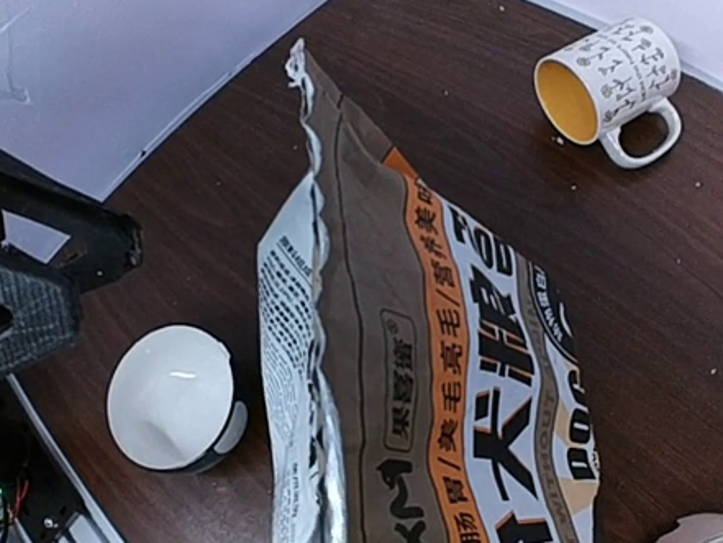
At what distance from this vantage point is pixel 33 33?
46.0 cm

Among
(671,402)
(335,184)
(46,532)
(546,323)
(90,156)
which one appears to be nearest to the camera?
(335,184)

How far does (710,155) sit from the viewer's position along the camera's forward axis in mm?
458

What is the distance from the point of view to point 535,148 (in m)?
0.497

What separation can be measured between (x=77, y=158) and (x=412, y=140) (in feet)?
1.237

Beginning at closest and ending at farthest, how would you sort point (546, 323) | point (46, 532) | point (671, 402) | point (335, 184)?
1. point (335, 184)
2. point (546, 323)
3. point (671, 402)
4. point (46, 532)

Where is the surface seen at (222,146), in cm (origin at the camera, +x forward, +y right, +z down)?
(57.4, -14.9, -13.3)

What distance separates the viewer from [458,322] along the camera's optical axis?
0.189m

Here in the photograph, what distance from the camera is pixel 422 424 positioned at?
0.517ft

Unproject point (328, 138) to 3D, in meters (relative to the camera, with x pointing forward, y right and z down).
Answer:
(0.168, -0.010, -0.041)

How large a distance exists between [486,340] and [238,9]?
59.3 cm

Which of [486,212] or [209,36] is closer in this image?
[486,212]

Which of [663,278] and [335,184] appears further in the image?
[663,278]

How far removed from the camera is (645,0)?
1.662ft

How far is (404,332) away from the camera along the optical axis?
0.536 feet

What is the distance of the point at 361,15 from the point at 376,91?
0.141 metres

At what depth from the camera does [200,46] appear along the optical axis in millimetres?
624

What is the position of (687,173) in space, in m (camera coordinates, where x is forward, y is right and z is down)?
(0.455, 0.304, -0.095)

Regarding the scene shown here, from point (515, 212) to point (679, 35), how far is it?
302 mm

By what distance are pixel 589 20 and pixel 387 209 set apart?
0.530 metres

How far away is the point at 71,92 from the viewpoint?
52.9cm

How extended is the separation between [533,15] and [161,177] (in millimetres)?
460

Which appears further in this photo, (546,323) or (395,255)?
(546,323)
